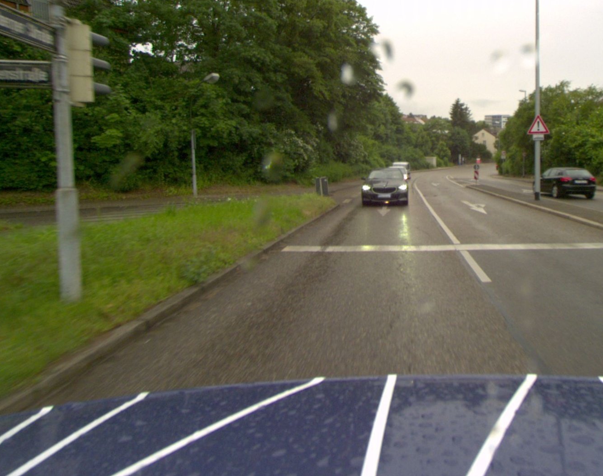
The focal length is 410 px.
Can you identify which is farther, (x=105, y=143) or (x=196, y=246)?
(x=105, y=143)

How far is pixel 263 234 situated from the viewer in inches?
344

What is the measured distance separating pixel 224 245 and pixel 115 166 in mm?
14101

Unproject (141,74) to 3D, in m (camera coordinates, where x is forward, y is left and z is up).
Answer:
(23.20, 8.24, 8.77)

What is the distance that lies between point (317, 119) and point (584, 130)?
21.5 m

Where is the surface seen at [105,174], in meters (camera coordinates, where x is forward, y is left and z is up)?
(20.06, 8.23, 2.91)

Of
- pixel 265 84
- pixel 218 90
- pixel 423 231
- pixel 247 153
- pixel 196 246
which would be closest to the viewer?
pixel 196 246

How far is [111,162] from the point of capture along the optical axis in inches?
764

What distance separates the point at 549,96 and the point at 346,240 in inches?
1494

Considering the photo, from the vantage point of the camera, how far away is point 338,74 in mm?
28810

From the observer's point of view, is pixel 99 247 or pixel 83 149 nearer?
pixel 99 247

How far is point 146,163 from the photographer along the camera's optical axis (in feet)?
68.7

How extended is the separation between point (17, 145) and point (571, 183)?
21.3m

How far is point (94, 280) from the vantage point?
5.53 meters

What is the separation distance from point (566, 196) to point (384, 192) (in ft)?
26.1

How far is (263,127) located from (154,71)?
6.49 metres

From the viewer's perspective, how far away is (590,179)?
14.7 m

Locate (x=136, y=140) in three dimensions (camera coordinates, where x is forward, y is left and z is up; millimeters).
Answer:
(19608, 6941, 4370)

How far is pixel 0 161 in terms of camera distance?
692 inches

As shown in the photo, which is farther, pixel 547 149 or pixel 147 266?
pixel 547 149

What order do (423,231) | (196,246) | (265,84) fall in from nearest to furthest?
(196,246), (423,231), (265,84)

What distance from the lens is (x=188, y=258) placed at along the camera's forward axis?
21.8ft

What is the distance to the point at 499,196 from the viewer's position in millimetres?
18032
